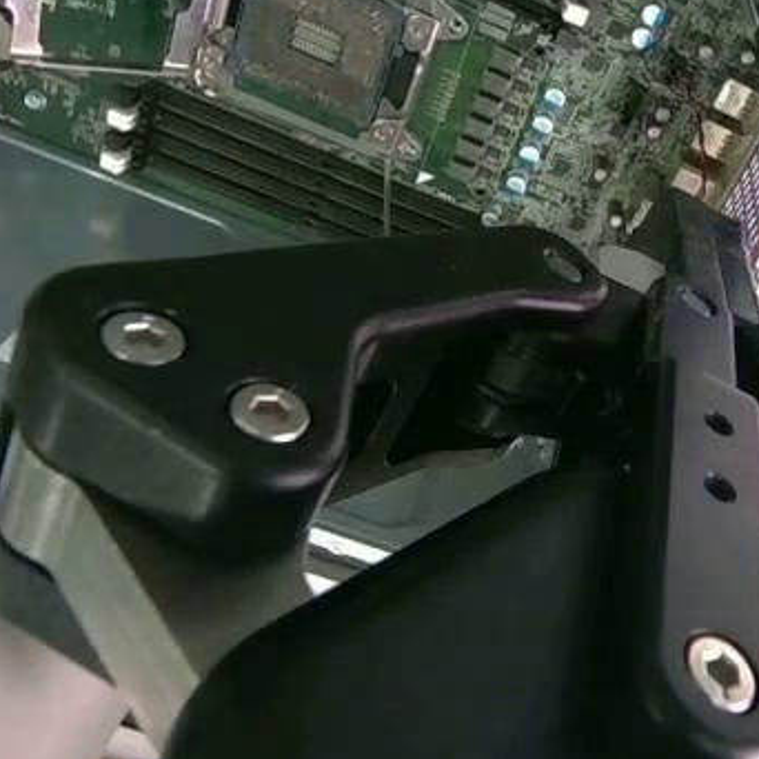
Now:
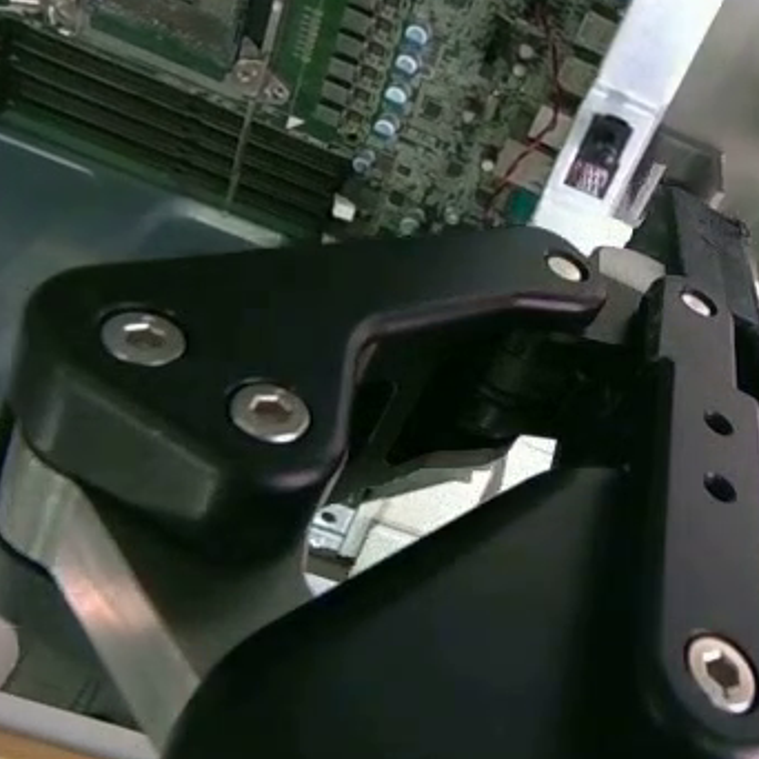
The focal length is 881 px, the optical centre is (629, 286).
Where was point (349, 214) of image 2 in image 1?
hidden
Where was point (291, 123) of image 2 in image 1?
[421, 178]
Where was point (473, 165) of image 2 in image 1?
[598, 219]
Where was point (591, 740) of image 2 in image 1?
on the gripper
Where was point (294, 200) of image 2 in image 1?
hidden
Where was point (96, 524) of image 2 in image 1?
on the gripper
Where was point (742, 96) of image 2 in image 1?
out of view
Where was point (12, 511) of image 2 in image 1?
on the gripper
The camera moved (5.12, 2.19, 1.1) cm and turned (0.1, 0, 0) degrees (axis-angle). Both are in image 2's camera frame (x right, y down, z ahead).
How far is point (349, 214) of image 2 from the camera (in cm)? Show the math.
Same point in image 1: hidden, so can't triangulate
Depth by eye ~ 35.8 cm
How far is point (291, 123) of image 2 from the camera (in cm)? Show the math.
Same point in image 1: (421, 178)
Lens distortion: small
With the camera's turn undone = (421, 178) rotated by (-0.1, 0, 0) degrees = (421, 180)
Disparity in x = 421 - 291 = 130 px
Pixels from centre = 421 - 629 = -208 px
Depth = (focal length * move right - pixels from centre * move ahead) / disparity = (881 * 5.12 - (-208) * 1.1) / 130 = (4510.72 - (-228.8)) / 130 = 4739.52 / 130 = 36.5 cm
